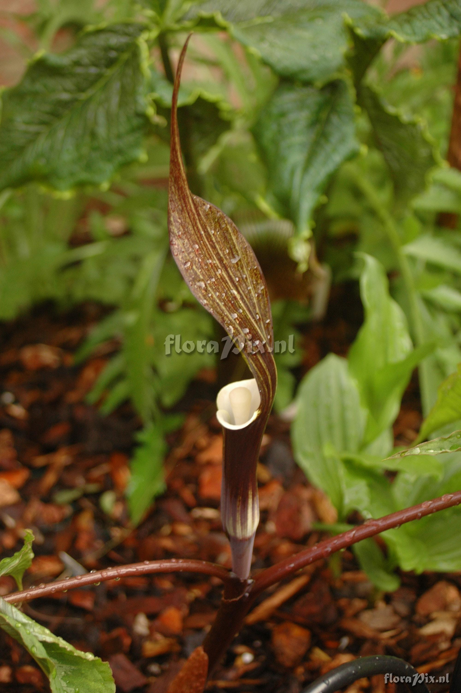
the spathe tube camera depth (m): 0.216
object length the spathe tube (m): 0.159
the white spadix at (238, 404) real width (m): 0.014
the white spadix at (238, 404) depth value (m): 0.231
